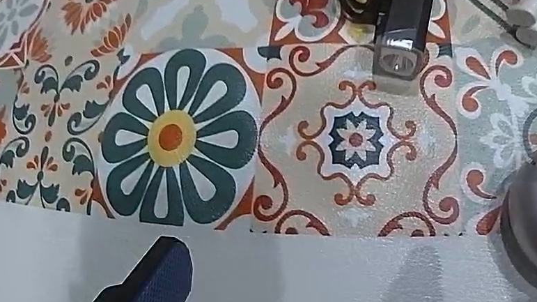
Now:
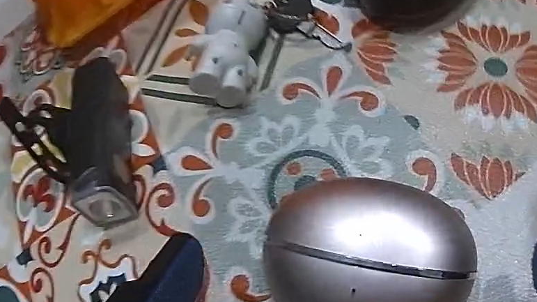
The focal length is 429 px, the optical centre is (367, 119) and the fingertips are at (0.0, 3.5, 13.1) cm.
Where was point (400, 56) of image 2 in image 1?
out of view
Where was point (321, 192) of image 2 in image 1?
out of view
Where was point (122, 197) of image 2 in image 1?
[417, 61]
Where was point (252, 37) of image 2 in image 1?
out of view
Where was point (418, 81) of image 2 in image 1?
out of view
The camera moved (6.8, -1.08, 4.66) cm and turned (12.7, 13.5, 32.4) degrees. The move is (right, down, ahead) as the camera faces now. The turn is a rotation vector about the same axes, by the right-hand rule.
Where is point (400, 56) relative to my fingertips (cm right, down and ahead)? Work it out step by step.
Match in image 1: out of view, so can't triangulate
Estimated depth ≈ 18.2 cm
Right of the camera = (x - centre x) * depth / focal length = (400 - 367) * 18.2 / 429 = 1.4 cm
Down from the camera = (y - centre y) * depth / focal length = (56 - 119) * 18.2 / 429 = -2.7 cm
Offset = (right, down, depth) - fingertips = (1.4, -2.7, 18.2) - (0.0, 3.5, 13.1) = (1.4, -6.2, 5.1) cm
Between the fingers? no
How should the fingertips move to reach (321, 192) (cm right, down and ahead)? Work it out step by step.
Match in image 1: out of view, so can't triangulate
Estimated depth ≈ 12.5 cm
Right of the camera = (x - centre x) * depth / focal length = (321 - 367) * 12.5 / 429 = -1.3 cm
Down from the camera = (y - centre y) * depth / focal length = (192 - 119) * 12.5 / 429 = 2.1 cm
Offset = (right, down, depth) - fingertips = (-1.3, 2.1, 12.5) - (0.0, 3.5, 13.1) = (-1.3, -1.4, -0.6) cm
Between the fingers? maybe
